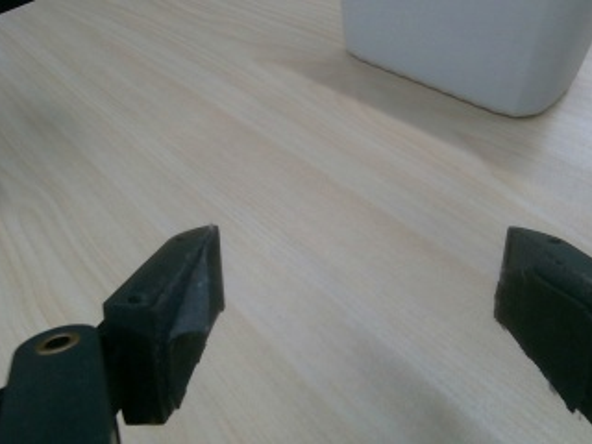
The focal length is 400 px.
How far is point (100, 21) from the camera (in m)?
0.356
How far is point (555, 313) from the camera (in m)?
0.077
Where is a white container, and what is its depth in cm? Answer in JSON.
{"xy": [496, 50], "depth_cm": 20.0}
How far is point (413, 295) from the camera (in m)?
0.167
